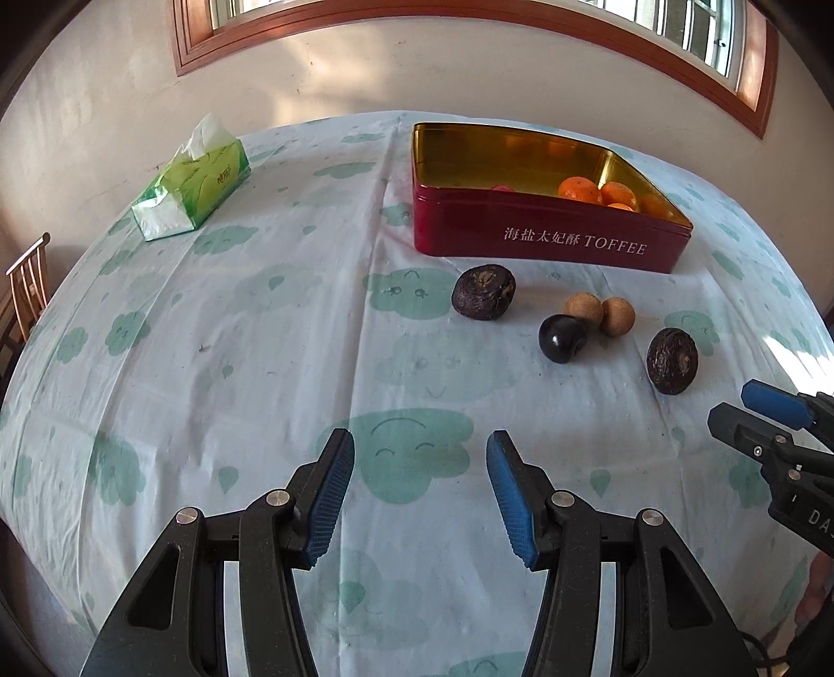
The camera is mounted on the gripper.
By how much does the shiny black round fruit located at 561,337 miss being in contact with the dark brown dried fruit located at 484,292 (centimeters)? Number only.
2.0

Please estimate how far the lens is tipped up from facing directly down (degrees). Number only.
37

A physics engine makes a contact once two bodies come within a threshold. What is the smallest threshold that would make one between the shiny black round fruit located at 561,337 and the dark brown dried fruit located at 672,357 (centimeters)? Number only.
3.9

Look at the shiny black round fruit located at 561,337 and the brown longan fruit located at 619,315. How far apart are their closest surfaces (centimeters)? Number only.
2.1

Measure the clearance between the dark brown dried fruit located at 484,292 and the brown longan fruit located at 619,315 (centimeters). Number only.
5.5

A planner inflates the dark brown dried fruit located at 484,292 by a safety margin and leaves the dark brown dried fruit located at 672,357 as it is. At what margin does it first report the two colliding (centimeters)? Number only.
8.4

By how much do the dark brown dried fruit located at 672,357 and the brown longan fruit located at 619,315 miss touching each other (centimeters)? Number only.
1.7

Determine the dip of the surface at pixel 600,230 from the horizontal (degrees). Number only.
89

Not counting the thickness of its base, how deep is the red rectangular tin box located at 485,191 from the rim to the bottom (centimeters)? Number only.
4.8

